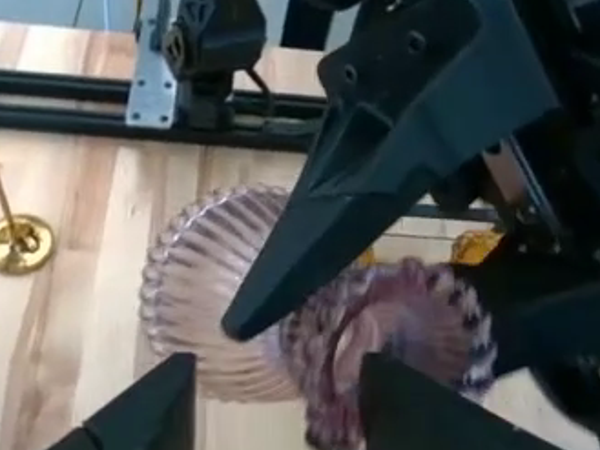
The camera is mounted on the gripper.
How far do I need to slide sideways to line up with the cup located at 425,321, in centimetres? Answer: right: 3.3
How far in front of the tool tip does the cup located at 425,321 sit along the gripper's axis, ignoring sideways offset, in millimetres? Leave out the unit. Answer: 19
